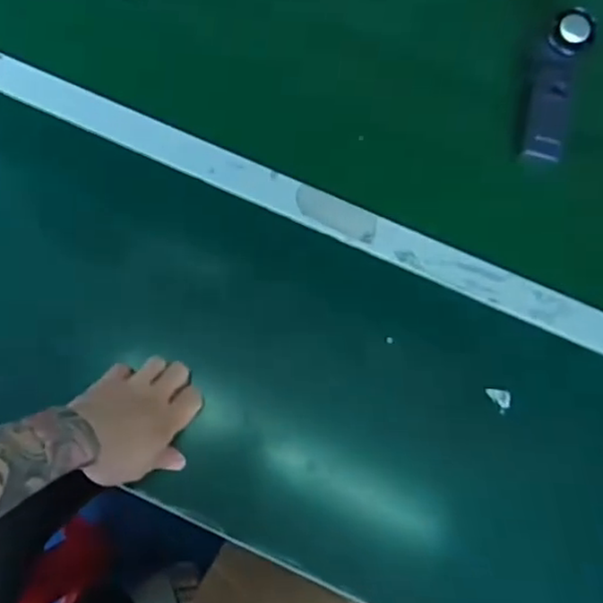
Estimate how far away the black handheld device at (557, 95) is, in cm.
70.7
